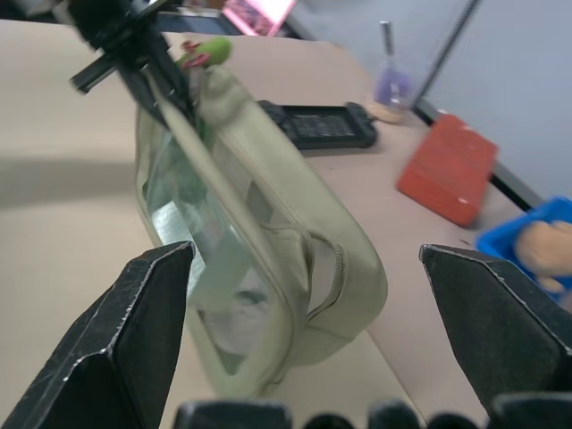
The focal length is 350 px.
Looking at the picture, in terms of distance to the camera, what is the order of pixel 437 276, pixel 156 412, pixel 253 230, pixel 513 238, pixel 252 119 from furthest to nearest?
pixel 513 238 → pixel 252 119 → pixel 253 230 → pixel 437 276 → pixel 156 412

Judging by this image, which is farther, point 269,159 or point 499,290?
point 269,159

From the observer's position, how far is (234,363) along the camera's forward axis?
9.38 inches

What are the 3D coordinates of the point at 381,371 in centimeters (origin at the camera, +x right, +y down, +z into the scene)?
(9.2, 14.6, 33.0)

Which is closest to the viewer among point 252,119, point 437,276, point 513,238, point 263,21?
point 437,276

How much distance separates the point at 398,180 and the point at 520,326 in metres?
0.490

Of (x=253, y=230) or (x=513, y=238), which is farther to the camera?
(x=513, y=238)

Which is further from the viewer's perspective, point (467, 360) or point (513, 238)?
point (513, 238)

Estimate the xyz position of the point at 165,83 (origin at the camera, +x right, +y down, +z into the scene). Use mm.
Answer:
(-83, -93, 249)

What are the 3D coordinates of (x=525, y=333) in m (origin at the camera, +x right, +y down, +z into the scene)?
(0.044, 0.022, 0.064)

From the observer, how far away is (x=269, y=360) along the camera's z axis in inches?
7.43

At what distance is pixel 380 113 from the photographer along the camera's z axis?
0.683 meters

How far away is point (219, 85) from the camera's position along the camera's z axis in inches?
9.25

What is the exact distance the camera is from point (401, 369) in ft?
1.105

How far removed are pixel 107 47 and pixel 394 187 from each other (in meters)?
0.421

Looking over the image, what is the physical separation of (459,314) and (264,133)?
0.547 ft

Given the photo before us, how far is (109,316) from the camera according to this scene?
2.47 inches

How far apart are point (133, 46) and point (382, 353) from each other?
34.0cm

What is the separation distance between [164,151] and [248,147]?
93 mm

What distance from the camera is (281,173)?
0.206 m

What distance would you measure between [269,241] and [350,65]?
0.773 meters

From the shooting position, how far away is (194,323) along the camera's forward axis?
28.7 cm

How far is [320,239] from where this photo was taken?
0.180 m
